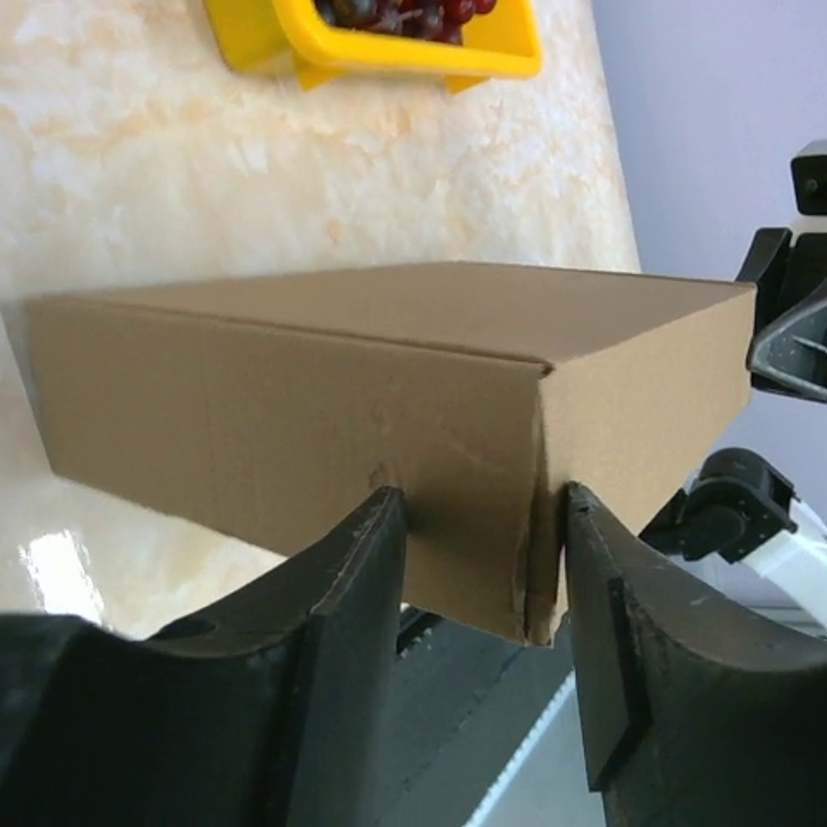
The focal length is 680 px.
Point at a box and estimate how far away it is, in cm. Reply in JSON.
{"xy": [250, 405], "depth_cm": 16.7}
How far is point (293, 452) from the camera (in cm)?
16.2
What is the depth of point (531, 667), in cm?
47.1
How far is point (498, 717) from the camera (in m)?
0.430
